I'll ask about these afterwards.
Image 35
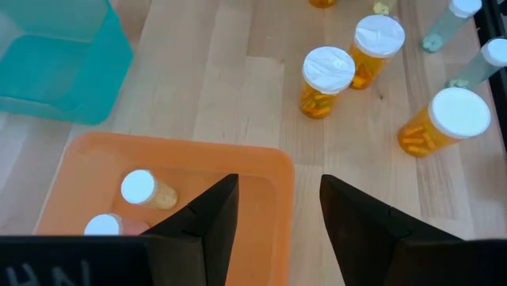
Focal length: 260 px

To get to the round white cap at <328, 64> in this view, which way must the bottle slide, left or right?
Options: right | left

left

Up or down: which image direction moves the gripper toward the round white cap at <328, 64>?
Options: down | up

up

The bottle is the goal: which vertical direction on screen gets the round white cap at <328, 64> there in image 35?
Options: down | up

up

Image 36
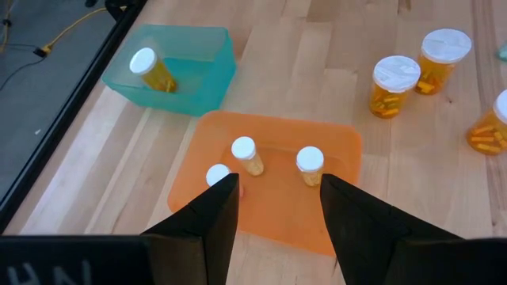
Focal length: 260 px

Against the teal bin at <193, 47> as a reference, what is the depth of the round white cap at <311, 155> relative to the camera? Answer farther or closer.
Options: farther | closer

closer

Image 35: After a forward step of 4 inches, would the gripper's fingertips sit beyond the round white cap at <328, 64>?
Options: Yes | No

No

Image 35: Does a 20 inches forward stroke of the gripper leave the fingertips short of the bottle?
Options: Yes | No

No

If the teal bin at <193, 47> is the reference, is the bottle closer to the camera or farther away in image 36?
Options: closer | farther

closer

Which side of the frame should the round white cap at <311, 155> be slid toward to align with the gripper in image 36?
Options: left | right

left

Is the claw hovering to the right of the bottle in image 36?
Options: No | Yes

No

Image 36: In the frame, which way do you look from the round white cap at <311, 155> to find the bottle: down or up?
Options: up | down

up

